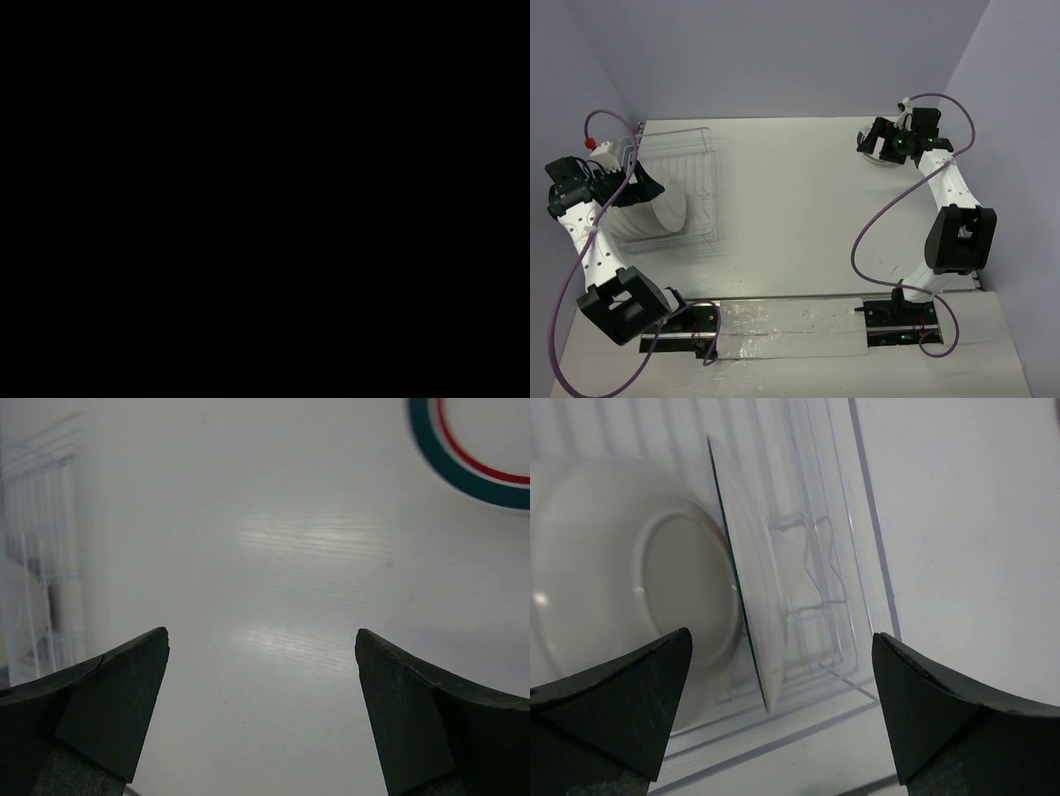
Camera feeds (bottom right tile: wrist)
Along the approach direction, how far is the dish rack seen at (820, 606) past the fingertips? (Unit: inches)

It's 6.4 inches.

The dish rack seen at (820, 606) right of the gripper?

yes

